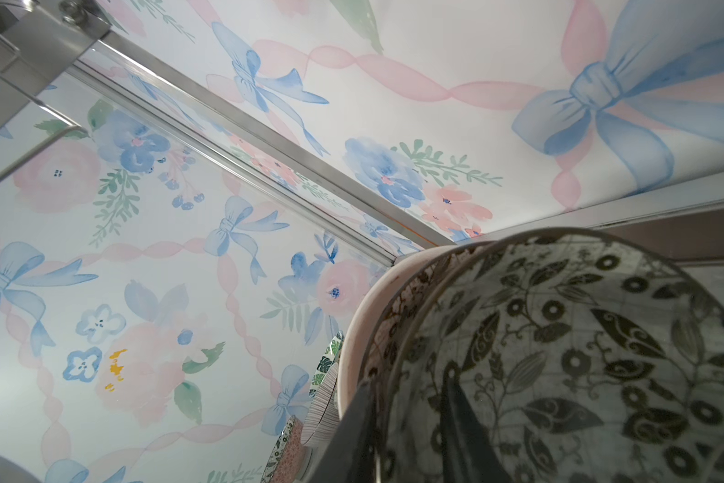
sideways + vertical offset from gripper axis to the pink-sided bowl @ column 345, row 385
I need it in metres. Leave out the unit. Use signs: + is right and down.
[-0.026, 0.033]
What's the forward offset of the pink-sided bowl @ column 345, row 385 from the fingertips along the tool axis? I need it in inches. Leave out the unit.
1.1
